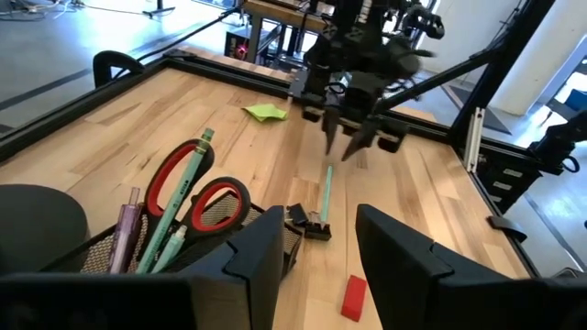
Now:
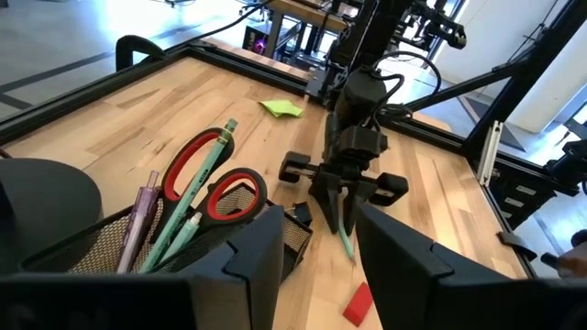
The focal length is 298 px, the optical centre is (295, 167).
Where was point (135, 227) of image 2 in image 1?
[120, 246]
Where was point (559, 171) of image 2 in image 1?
[542, 152]
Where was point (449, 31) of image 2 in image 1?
[428, 22]
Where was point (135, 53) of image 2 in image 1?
[113, 69]
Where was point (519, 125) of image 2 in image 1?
[503, 108]
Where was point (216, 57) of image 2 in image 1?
[197, 66]
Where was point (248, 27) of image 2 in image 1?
[228, 33]
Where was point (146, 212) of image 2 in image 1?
[130, 229]
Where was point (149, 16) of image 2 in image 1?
[127, 29]
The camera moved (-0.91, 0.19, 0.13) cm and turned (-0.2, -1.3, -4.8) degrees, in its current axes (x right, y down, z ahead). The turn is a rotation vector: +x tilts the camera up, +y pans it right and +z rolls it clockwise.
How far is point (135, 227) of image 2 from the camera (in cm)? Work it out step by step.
In image 1: (120, 246)
Lens distortion: small
With the camera's turn undone = (120, 246) rotated by (0.2, 1.3, 4.8) degrees = (123, 229)
Parallax in x = 123 - 135 = -12 px
Pixels from centre = 123 - 295 = -172 px
Depth = (focal length · move right - pixels from centre · move ahead) / parallax = (298 · (-0.91) - (-172) · 0.13) / (-12) = (-271.18 - (-22.36)) / (-12) = -248.82 / (-12) = 20.7 cm
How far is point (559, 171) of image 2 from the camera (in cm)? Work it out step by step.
In image 1: (542, 152)
Lens distortion: small
With the camera's turn undone = (542, 152) rotated by (0.2, 1.3, 4.8) degrees = (554, 172)
Parallax in x = 554 - 559 = -5 px, too small to triangulate
Estimated depth ≈ 71.7 cm
